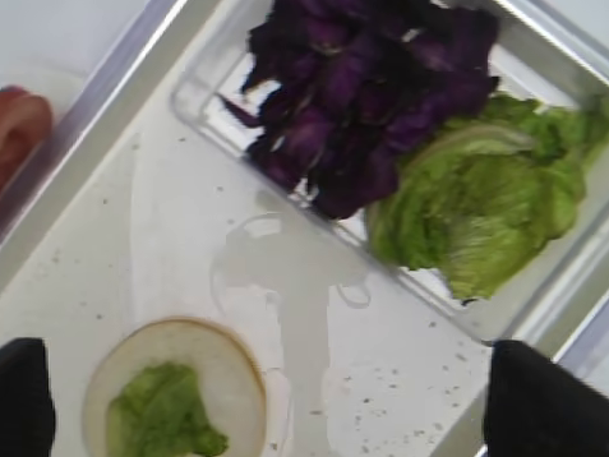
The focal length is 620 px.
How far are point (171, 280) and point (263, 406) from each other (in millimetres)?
81

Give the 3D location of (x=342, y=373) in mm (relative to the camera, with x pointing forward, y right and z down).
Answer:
(332, 20, 76)

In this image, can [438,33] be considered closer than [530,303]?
Yes

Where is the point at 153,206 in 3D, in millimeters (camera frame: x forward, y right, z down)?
(326, -80, -12)

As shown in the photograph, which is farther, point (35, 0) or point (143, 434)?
point (35, 0)

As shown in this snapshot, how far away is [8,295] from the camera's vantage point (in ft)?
1.075

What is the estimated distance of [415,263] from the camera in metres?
0.300

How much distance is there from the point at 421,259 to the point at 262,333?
0.093 meters

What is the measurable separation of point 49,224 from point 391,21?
0.201m

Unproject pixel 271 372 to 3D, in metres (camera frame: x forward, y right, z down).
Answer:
(0.331, -0.018, 0.076)

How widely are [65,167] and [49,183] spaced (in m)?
0.011

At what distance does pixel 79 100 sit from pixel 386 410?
0.734 feet

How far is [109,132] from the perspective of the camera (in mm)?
315

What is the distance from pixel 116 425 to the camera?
31.3cm

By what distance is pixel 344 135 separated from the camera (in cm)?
30.7

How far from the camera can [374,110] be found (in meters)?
0.293

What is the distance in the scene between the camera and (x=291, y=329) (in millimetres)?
331

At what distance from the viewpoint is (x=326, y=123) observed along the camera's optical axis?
30.2 cm

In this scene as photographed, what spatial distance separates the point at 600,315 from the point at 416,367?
98mm

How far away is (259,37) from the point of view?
0.302 m
